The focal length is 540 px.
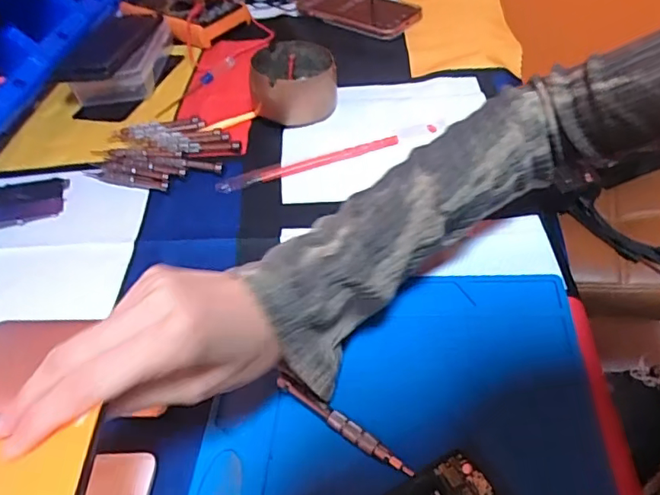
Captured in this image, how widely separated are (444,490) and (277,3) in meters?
0.700

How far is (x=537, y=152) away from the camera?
1.146 ft

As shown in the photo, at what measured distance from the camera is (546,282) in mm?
369

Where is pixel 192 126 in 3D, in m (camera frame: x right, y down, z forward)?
(-0.140, -0.124, 0.555)

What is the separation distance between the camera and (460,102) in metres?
0.540

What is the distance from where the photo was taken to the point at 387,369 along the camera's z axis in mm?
340

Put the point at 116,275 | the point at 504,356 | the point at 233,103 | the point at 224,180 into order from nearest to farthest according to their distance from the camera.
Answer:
the point at 504,356 < the point at 116,275 < the point at 224,180 < the point at 233,103

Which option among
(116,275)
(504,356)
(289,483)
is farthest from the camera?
(116,275)

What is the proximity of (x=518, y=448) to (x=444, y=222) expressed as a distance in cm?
13.7

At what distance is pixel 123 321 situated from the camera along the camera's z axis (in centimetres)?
23.1

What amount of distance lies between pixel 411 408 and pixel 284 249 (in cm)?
12.2

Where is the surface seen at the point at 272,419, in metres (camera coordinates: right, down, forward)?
(-0.034, 0.104, 0.325)

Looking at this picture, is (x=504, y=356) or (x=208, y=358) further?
(x=504, y=356)

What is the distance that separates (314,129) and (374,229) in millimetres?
258

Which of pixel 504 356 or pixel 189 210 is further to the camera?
pixel 189 210

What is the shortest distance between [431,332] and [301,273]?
0.116 m

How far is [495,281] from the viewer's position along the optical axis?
0.375 meters

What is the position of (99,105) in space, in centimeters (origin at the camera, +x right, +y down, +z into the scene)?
(-26.4, -16.3, 62.5)

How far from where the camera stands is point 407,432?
1.009ft

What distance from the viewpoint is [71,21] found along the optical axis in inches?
27.61

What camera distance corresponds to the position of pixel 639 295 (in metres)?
0.741

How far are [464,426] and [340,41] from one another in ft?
1.733
